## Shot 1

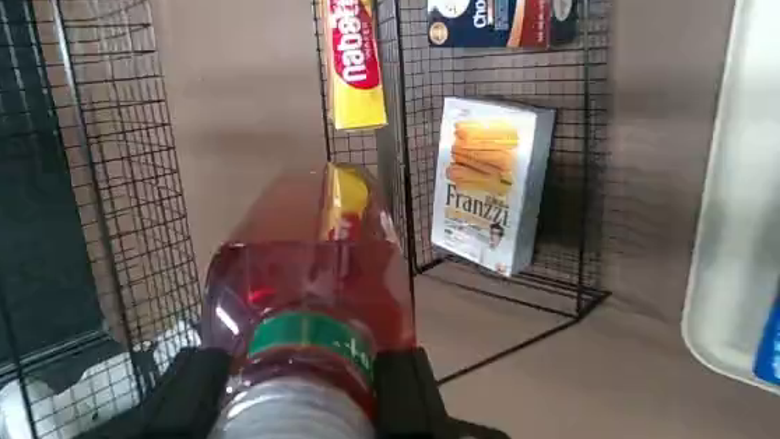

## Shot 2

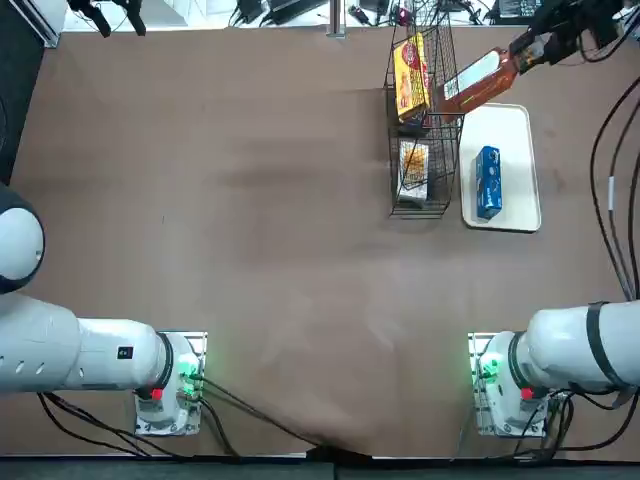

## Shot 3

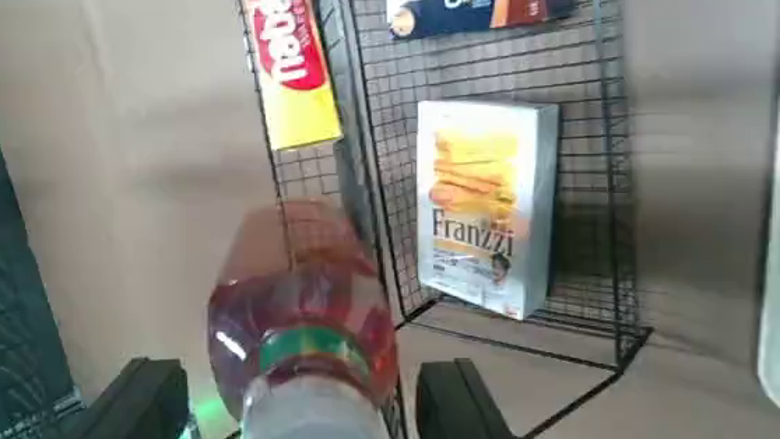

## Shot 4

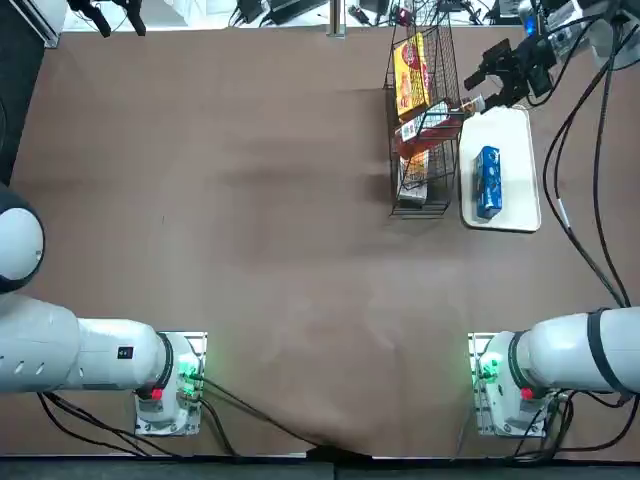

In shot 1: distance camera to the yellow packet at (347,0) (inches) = 13.9
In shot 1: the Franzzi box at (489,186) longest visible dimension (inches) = 6.2
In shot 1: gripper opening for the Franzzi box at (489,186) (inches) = 4.0
